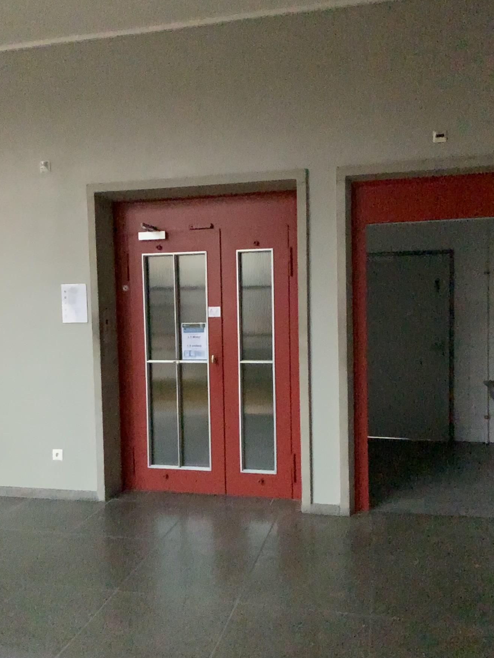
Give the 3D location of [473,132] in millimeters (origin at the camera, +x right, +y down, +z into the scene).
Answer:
(1501, -1301, 3960)

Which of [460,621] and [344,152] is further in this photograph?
[344,152]

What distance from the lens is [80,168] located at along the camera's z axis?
462cm

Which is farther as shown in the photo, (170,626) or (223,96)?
(223,96)

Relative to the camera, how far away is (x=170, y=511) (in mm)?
4371

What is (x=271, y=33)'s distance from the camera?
4236 mm

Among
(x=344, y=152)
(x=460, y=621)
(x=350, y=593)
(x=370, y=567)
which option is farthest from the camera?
(x=344, y=152)

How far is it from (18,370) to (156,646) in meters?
2.81

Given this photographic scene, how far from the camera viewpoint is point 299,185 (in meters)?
4.28

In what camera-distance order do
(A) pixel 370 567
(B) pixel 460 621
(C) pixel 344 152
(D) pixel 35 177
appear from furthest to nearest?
(D) pixel 35 177
(C) pixel 344 152
(A) pixel 370 567
(B) pixel 460 621

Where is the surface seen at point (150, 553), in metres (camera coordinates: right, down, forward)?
(-0.58, 1.37, 3.61)

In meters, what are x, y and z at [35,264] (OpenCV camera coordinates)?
(-1.68, -0.51, 4.73)

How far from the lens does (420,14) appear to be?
4.01 meters

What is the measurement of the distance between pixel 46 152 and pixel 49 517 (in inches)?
109

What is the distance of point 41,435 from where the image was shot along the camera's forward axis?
4.79m

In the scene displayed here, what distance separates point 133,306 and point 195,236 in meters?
0.77

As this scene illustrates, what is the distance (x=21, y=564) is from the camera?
3470mm

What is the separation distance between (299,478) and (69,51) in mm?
3709

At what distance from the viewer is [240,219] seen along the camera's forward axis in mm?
4610

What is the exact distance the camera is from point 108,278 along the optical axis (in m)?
4.83

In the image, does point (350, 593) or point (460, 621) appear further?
point (350, 593)

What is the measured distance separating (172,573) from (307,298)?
6.79ft

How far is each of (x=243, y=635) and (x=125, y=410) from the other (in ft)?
8.18
